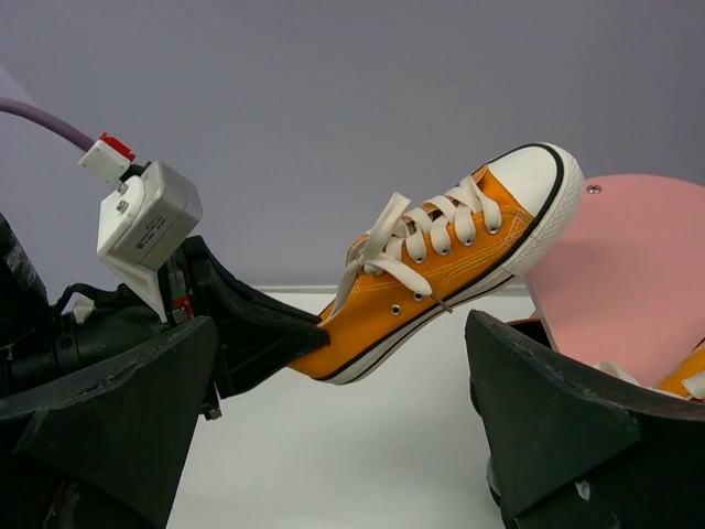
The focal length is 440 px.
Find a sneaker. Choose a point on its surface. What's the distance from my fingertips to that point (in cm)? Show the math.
Where the fingertips would meet: pixel (339, 324), depth: about 14.9 cm
Sneaker: pixel (432, 258), depth: about 28.7 cm
Forward = object depth - fingertip depth = 28.7 - 14.9 = 13.8 cm
Right of the fingertips: about 5.6 cm
Down from the fingertips: about -2.5 cm
Straight-line distance = sqrt(forward^2 + right^2 + down^2) = sqrt(13.8^2 + 5.6^2 + (-2.5)^2) = 15.1 cm
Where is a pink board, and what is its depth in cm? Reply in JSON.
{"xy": [618, 291], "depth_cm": 32.1}
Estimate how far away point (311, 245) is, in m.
0.869
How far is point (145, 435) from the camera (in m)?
0.099
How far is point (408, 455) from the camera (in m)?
0.636
